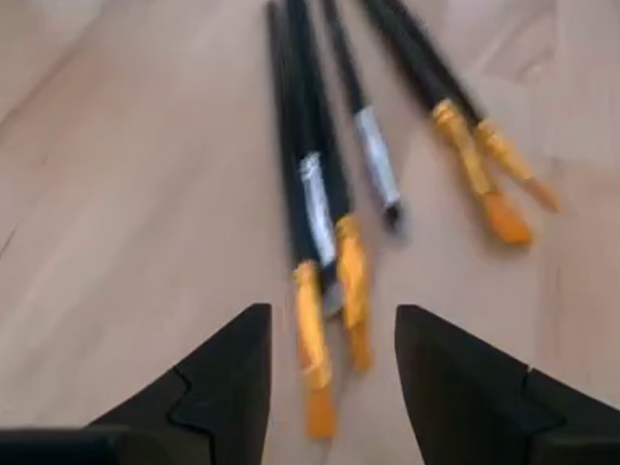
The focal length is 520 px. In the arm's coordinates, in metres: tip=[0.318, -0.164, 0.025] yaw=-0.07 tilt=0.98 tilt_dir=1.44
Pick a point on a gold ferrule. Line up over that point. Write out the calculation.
Gold ferrule: pixel (314, 362)
Going straight down, the gripper lands at: (319, 386)
Offset right in the picture ≈ -0.001 m
Offset up in the picture ≈ 0.006 m
Picture right, in the arm's axes = (cos(yaw), sin(yaw)) = (cos(-0.07), sin(-0.07)) = (0.998, -0.070)
Picture up, in the arm's axes = (-sin(yaw), cos(yaw)) = (0.070, 0.998)
Move = offset right · picture right + offset up · picture up = -0.001 · (0.998, -0.070) + 0.006 · (0.070, 0.998) = (-0.001, 0.006) m
Goal = tip + move = (0.318, -0.164) + (-0.001, 0.006) = (0.317, -0.158) m
Length of the move = √((-0.001)² + 0.006²) = 0.006 m
Already lined up (within 0.02 m)? 0.006 < 0.02, so yes
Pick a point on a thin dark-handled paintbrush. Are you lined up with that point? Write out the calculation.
Thin dark-handled paintbrush: pixel (504, 221)
Going straight down, the gripper lands at: (319, 386)
Offset right in the picture ≈ 0.059 m
Offset up in the picture ≈ 0.050 m
Picture right, in the arm's axes = (cos(yaw), sin(yaw)) = (cos(-0.07), sin(-0.07)) = (0.998, -0.070)
Picture up, in the arm's axes = (-sin(yaw), cos(yaw)) = (0.070, 0.998)
Move = offset right · picture right + offset up · picture up = 0.059 · (0.998, -0.070) + 0.050 · (0.070, 0.998) = (0.062, 0.046) m
Goal = tip + move = (0.318, -0.164) + (0.062, 0.046) = (0.380, -0.118) m
Length of the move = √(0.062² + 0.046²) = 0.077 m
Lined up (within 0.02 m)? 0.077 ≥ 0.02, so no
